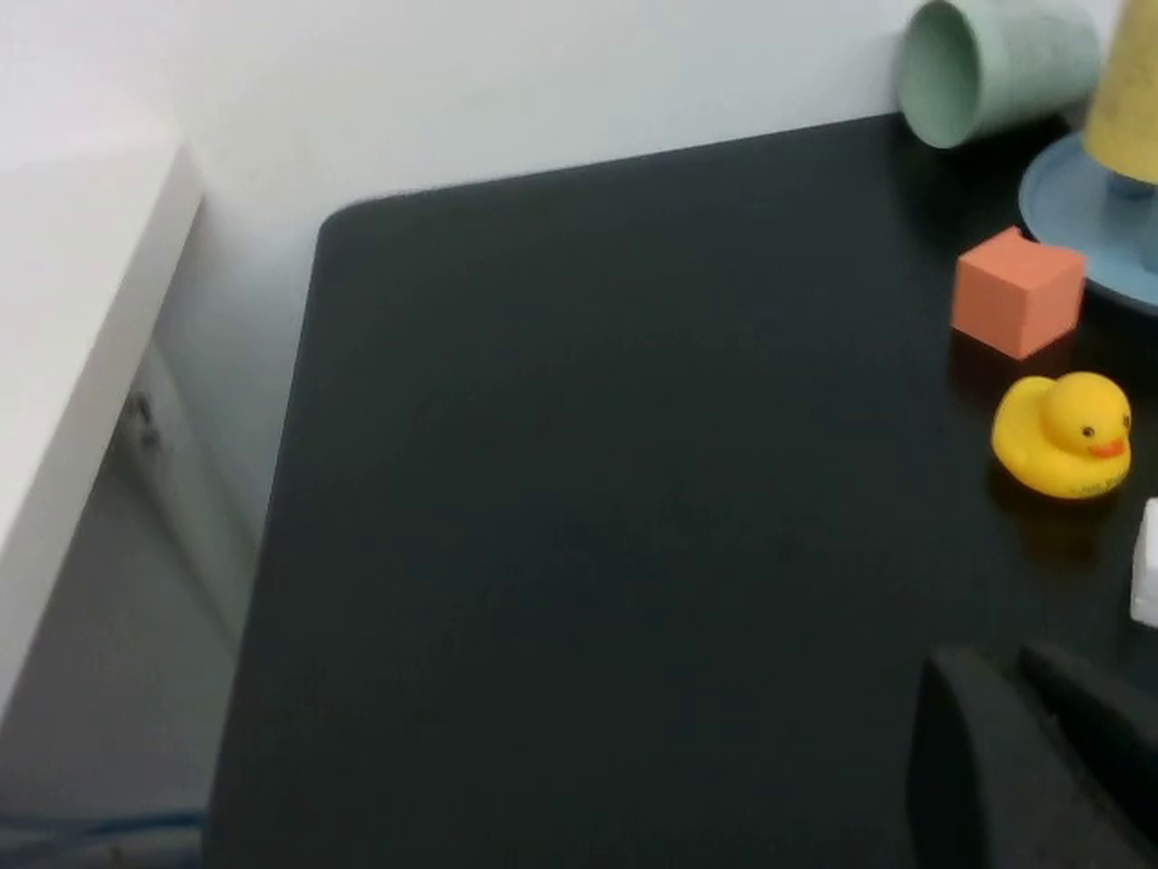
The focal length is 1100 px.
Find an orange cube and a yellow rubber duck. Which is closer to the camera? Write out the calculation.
Orange cube: at (1017, 292), depth ≈ 48.3 cm
Yellow rubber duck: at (1066, 437), depth ≈ 41.8 cm
Depths: 41.8 < 48.3
Answer: yellow rubber duck
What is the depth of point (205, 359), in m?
0.770
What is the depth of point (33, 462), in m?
0.430
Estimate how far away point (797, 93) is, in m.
0.687
